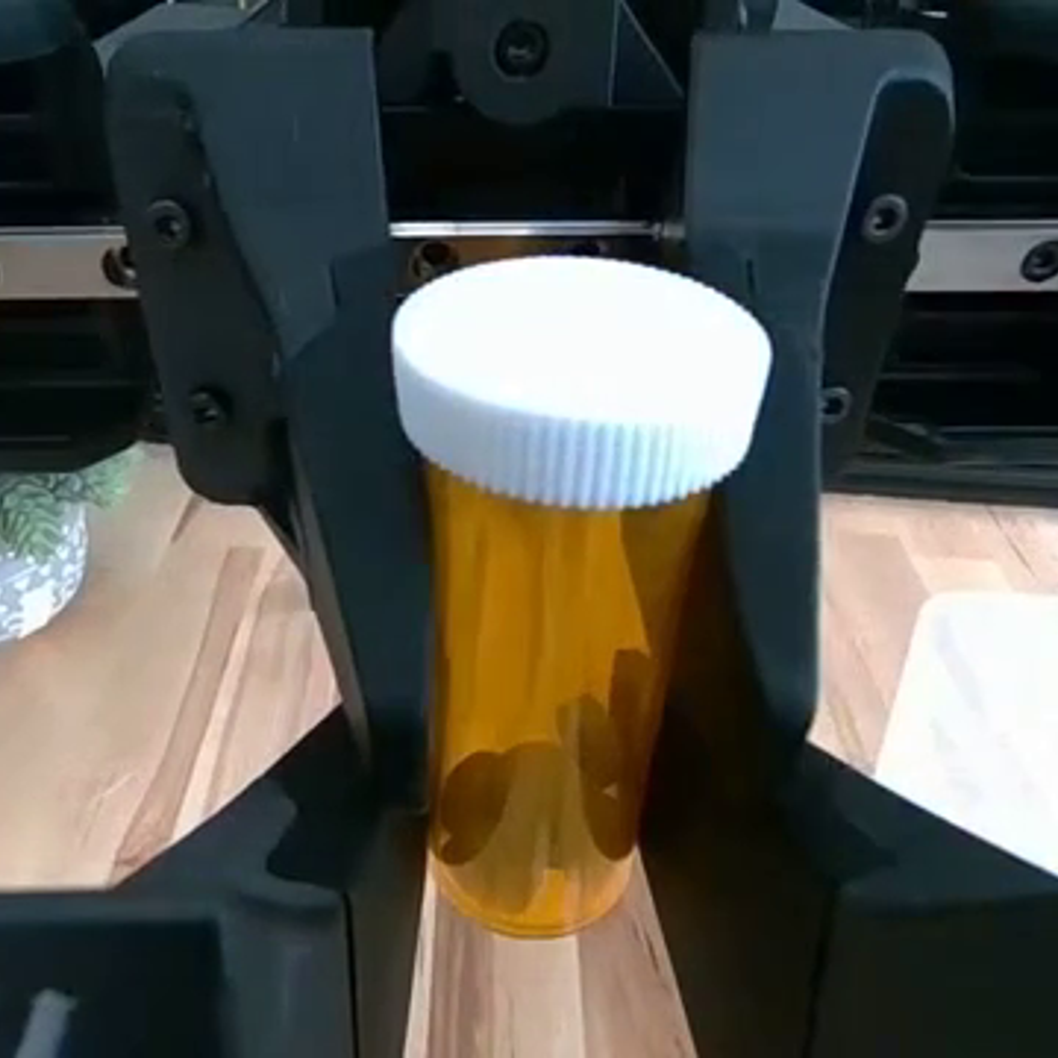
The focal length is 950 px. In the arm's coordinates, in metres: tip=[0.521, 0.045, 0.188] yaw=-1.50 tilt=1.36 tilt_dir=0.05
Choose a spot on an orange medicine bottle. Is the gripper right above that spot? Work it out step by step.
Orange medicine bottle: at (562, 648)
Spot straight below the gripper: (546, 689)
Error right in the picture ≈ -0.004 m
Error up in the picture ≈ -0.023 m (measured in the arm's xy plane; from this camera angle, the point appears above the landing spot)
Picture right, in the arm's axes = (cos(yaw), sin(yaw)) = (cos(-1.50), sin(-1.50)) = (0.071, -0.997)
Picture up, in the arm's axes = (-sin(yaw), cos(yaw)) = (0.997, 0.071)
Move = error right × picture right + error up × picture up = -0.004 × (0.071, -0.997) + (-0.023) × (0.997, 0.071) = (-0.023, 0.002) m
Goal = tip + move = (0.521, 0.045) + (-0.023, 0.002) = (0.498, 0.047) m
Length of the move = √((-0.023)² + 0.002²) = 0.023 m
Lined up (within 0.02 m)? 0.023 ≥ 0.02, so no
